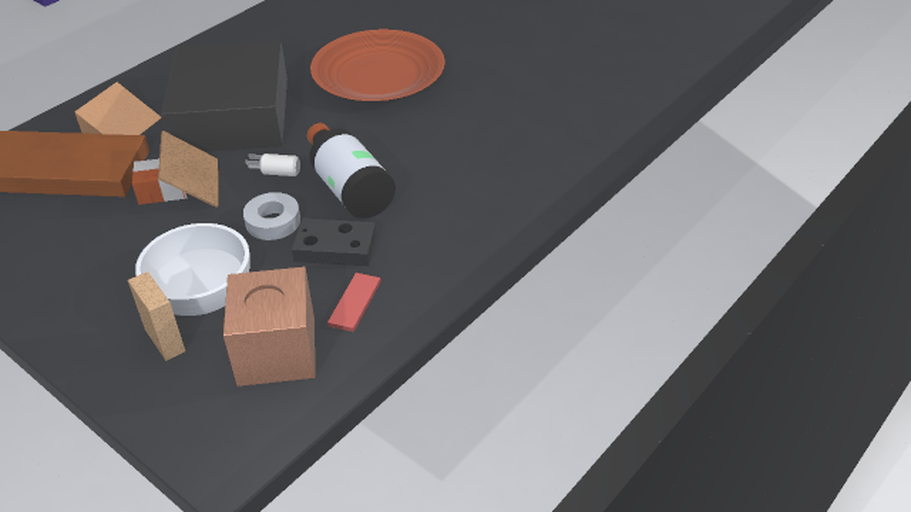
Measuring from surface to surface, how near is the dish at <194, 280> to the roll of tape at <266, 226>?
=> approximately 3 cm
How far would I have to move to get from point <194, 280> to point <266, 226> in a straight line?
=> approximately 10 cm
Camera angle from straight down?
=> approximately 47 degrees
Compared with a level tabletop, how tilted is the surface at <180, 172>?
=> approximately 43 degrees
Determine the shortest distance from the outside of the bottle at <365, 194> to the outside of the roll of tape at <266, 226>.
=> approximately 4 cm
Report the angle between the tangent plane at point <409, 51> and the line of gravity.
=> approximately 68 degrees
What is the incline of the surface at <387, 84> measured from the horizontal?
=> approximately 1 degree
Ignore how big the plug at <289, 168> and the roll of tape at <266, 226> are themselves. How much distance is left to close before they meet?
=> approximately 5 cm
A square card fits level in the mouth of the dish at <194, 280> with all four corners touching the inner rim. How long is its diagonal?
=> approximately 11 cm
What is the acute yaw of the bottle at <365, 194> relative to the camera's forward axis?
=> approximately 30 degrees
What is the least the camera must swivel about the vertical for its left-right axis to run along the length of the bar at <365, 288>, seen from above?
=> approximately 72 degrees
